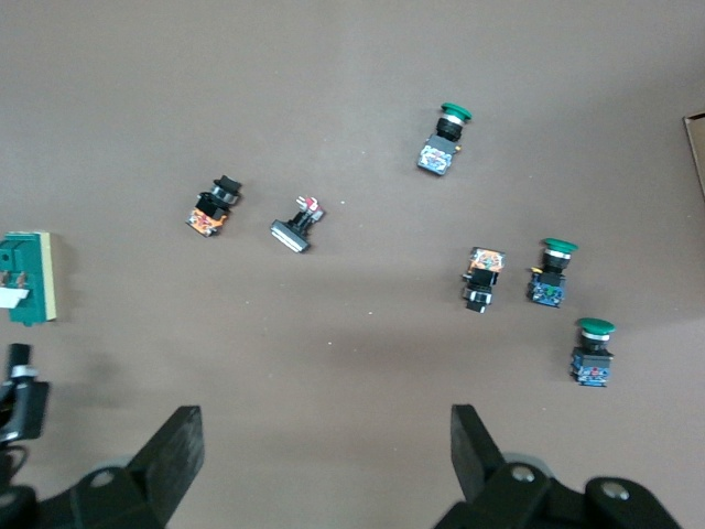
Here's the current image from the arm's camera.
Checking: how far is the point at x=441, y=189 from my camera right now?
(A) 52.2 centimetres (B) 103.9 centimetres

A

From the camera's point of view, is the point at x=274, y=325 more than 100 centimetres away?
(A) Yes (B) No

B

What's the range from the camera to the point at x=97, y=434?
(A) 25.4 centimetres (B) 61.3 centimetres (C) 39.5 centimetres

B

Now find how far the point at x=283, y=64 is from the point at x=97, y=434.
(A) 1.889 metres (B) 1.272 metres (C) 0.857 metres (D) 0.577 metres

D

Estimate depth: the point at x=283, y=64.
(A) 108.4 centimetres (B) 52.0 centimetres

B

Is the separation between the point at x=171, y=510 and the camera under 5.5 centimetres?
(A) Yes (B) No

B

